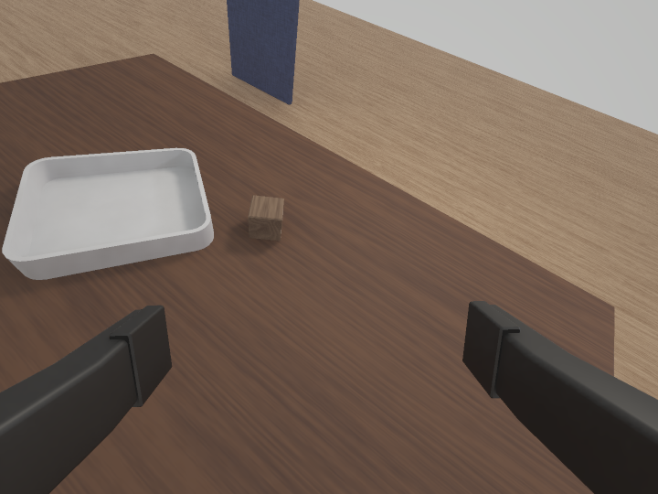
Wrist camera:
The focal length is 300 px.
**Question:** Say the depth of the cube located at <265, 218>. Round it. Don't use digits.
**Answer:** Fourteen inches.

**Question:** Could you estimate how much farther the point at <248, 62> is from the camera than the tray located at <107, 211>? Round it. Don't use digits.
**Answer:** Seventy-seven inches.

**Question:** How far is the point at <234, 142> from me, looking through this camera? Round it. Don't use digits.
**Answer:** Twenty inches.

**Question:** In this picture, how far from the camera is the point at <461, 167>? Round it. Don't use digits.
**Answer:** Eighty-five inches.

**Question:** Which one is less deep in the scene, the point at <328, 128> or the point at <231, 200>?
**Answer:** The point at <231, 200>.

